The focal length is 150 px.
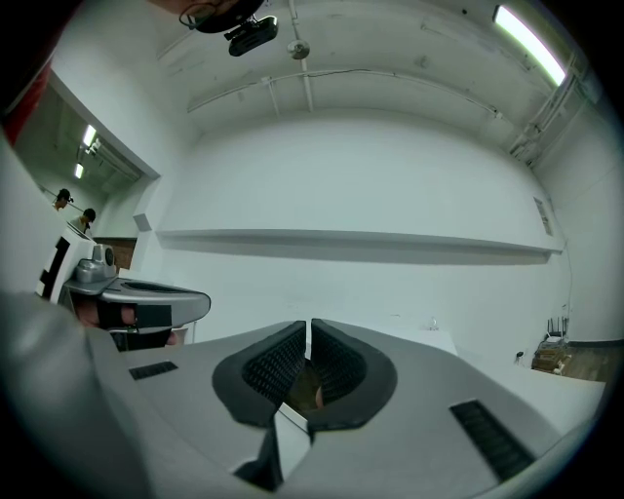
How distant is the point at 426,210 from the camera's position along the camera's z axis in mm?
827

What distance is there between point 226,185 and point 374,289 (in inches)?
55.93

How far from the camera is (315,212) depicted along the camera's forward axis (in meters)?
0.92

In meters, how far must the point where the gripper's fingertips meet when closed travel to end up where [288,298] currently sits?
0.89

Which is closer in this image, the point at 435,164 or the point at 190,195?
the point at 435,164

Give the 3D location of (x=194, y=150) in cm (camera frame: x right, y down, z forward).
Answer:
(-160.3, -133.6, 150.4)

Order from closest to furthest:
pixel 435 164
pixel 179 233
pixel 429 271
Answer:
pixel 429 271 → pixel 435 164 → pixel 179 233

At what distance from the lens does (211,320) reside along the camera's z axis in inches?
37.56

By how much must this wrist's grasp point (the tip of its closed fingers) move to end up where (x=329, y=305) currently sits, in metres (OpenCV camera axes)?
(0.124, 0.316, 0.783)

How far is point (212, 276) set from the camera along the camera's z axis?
1064 mm

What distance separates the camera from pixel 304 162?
1.08 metres

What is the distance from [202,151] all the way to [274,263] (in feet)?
5.93

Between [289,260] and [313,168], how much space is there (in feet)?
2.37

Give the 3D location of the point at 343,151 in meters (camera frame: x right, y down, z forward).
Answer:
(0.271, -0.784, 1.071)

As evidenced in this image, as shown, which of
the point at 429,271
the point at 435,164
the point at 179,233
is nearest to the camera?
the point at 429,271

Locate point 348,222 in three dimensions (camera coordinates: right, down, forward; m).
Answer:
(0.230, -0.148, 0.872)

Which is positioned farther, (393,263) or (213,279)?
(213,279)

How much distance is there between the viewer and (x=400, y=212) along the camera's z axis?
84.6cm

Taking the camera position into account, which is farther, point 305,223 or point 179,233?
point 179,233

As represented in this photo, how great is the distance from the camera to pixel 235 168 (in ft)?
3.90

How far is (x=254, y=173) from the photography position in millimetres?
1117

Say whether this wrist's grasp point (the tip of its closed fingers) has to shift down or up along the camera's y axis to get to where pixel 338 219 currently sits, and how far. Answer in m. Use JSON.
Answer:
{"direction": "up", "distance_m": 0.221}

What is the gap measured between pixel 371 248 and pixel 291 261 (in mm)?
564

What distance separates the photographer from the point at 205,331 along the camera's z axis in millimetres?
929

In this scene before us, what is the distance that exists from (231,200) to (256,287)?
2.338 feet

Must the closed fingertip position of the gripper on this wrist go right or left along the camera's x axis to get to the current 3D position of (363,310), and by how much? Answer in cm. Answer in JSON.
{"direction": "right", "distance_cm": 33.5}

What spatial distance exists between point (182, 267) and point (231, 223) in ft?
2.45
